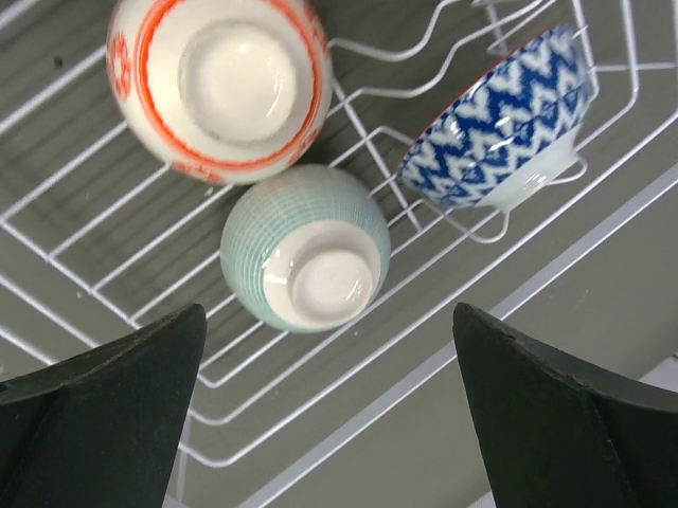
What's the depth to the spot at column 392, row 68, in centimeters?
I'd estimate 26.2 cm.
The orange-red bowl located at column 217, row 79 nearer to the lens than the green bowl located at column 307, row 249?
yep
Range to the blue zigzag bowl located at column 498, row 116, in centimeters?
18.7 cm.
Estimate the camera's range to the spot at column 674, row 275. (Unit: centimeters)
47.3 cm or so.
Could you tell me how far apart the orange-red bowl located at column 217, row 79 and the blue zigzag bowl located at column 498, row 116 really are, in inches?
Close to 4.8 in.
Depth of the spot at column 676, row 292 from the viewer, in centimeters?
Looks like 48.9 cm.
